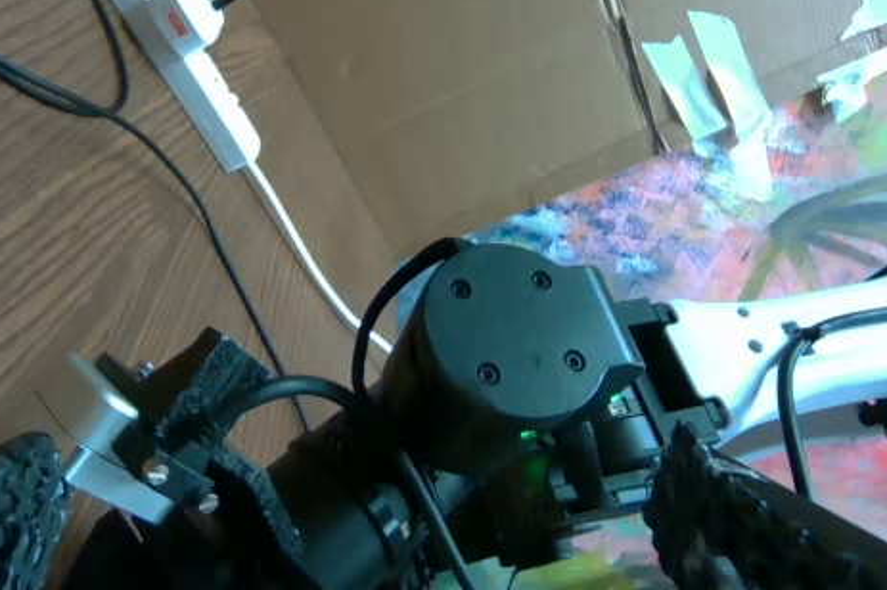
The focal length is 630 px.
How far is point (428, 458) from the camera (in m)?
0.202
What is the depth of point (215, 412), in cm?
16.8
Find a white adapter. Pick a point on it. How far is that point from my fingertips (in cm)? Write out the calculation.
Where the fingertips would meet: at (363, 466), depth ~ 9.5 cm
White adapter: at (169, 14), depth ~ 45.0 cm
Forward = object depth - fingertip depth = 45.0 - 9.5 = 35.5 cm
Right of the fingertips ~ -14.5 cm
Down from the fingertips ~ -20.2 cm
Straight-line distance = sqrt(forward**2 + right**2 + down**2) = sqrt(35.5**2 + (-14.5)**2 + (-20.2)**2) = 43.3 cm
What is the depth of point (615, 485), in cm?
23.6
